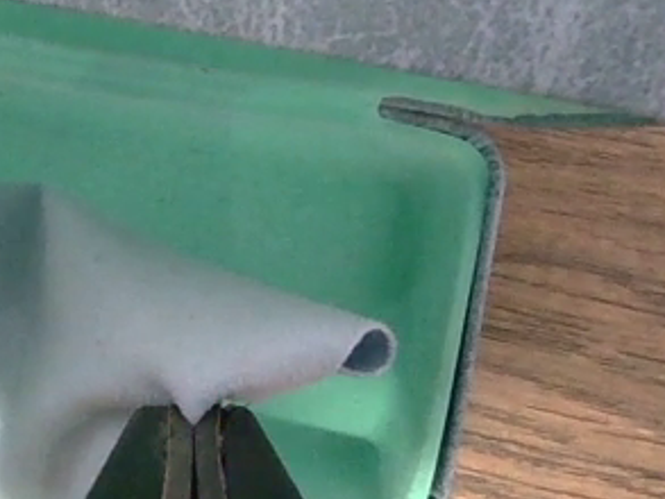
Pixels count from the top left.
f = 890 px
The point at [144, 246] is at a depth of 117 millimeters.
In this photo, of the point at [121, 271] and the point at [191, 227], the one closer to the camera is the point at [121, 271].
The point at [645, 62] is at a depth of 78 millimeters.
